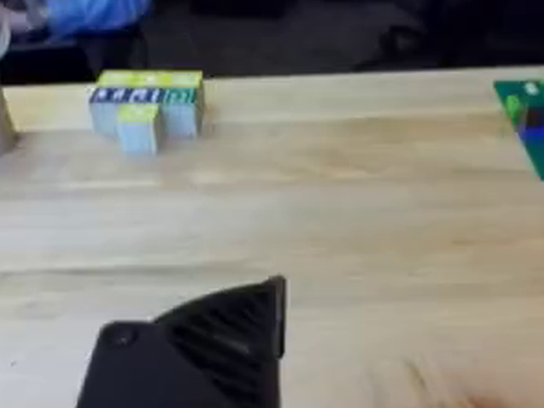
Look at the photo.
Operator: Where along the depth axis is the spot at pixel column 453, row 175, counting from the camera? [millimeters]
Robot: 483 mm
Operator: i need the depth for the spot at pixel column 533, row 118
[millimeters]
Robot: 524 mm
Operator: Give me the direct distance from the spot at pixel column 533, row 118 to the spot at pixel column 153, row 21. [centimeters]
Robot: 229.0 cm
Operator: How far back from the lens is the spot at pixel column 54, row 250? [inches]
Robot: 17.2 in
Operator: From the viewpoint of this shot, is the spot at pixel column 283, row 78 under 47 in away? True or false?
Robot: True
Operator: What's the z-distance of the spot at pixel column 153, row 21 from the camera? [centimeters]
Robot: 262.4 cm
